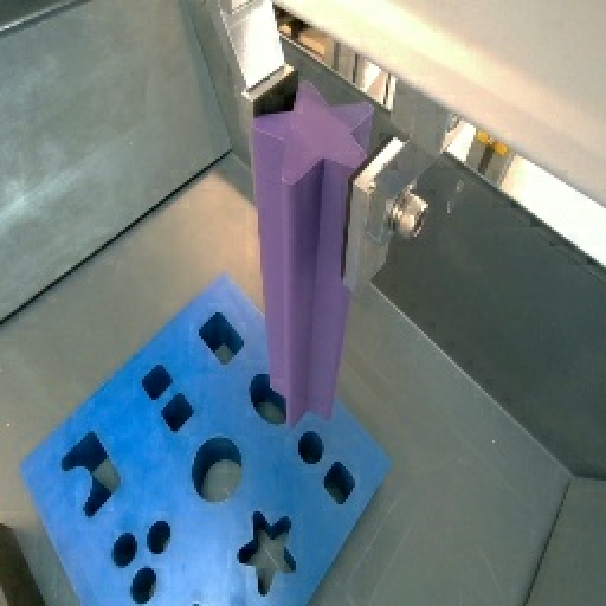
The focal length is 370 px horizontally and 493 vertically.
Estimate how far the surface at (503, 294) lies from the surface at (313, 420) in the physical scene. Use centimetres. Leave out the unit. 20
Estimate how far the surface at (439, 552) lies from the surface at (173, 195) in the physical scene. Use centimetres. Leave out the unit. 46
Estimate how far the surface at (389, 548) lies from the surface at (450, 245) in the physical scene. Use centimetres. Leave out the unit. 22
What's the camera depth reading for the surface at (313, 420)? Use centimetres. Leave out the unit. 34
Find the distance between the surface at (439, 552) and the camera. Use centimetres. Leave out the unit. 34
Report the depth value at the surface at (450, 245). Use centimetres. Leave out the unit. 36
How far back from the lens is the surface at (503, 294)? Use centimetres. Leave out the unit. 34
